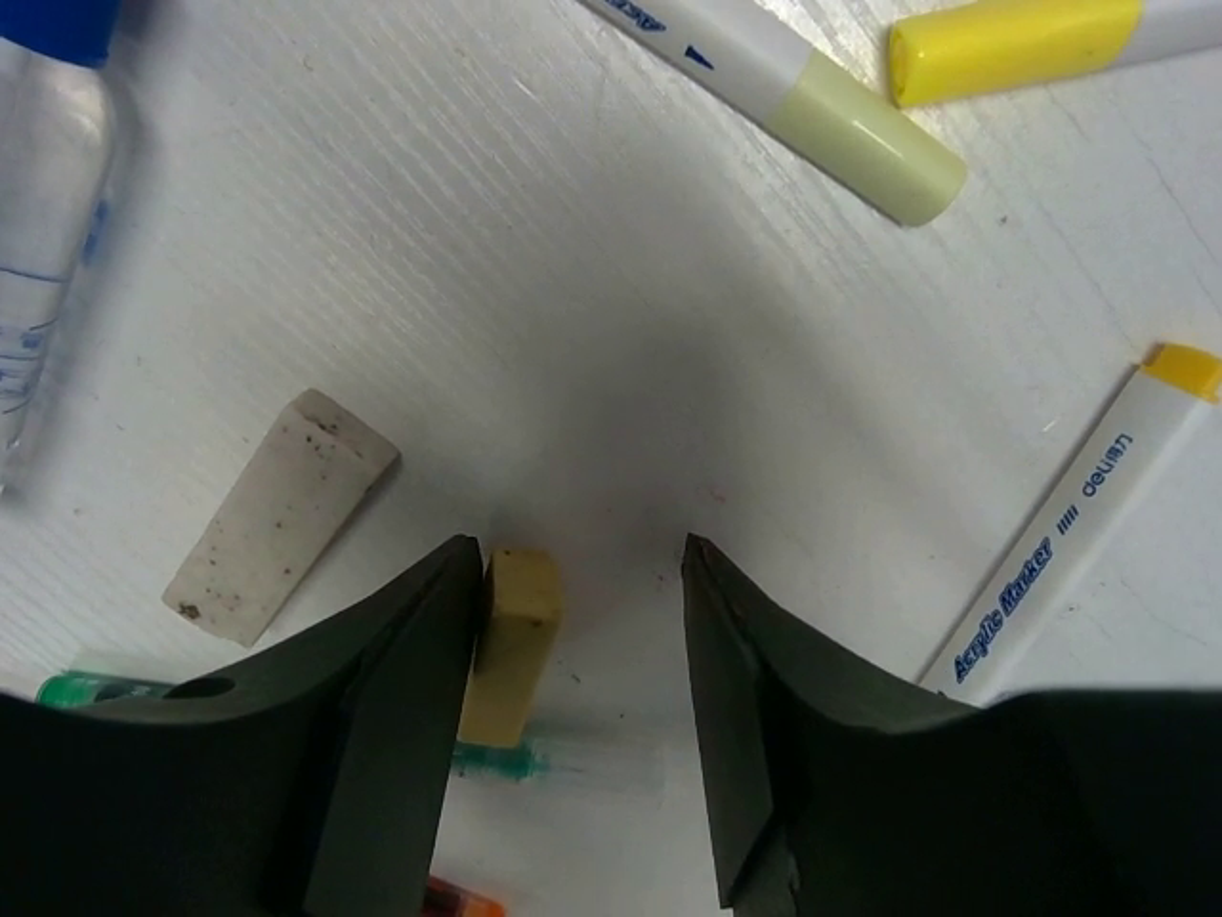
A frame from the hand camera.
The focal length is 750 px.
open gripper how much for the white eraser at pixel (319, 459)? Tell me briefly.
That'd be about 0.8 inches.
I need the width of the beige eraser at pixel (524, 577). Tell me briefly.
The beige eraser at pixel (524, 577): about 0.5 inches.
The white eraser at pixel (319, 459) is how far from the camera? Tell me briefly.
Roughly 5.4 inches from the viewpoint.
